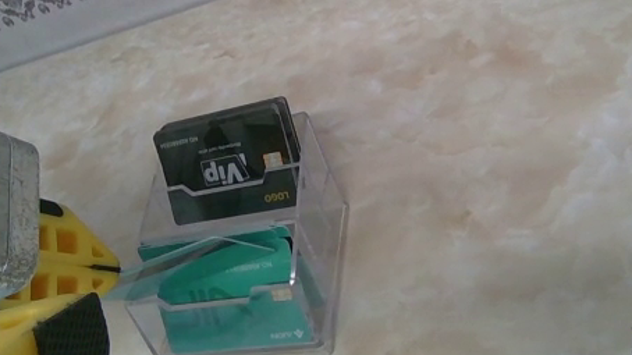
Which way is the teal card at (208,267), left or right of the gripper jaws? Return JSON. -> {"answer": "left"}
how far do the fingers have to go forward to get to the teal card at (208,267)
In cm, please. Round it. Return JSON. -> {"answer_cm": 15}
